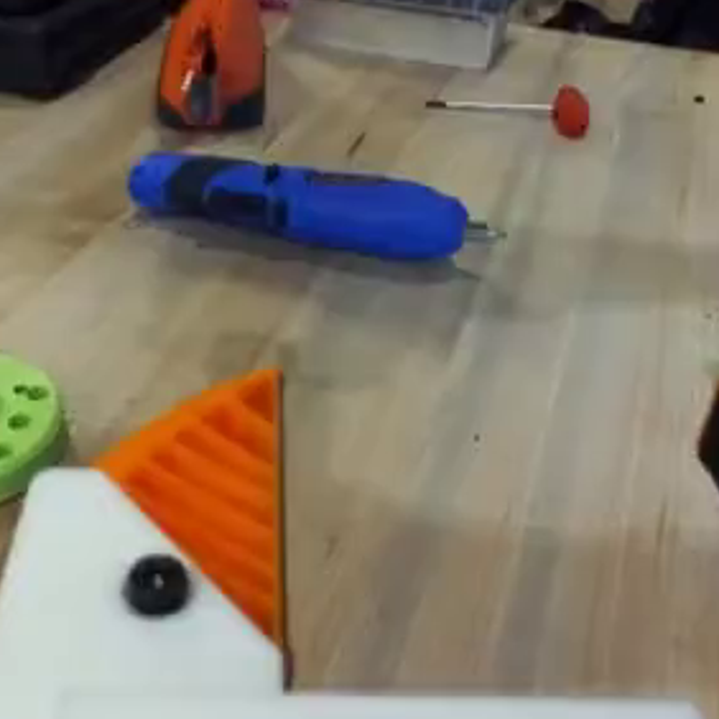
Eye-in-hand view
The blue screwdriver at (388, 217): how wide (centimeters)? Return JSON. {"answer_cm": 4.1}
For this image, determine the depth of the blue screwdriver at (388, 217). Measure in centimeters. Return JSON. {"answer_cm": 52.6}
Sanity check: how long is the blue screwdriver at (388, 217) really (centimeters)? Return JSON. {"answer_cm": 23.0}
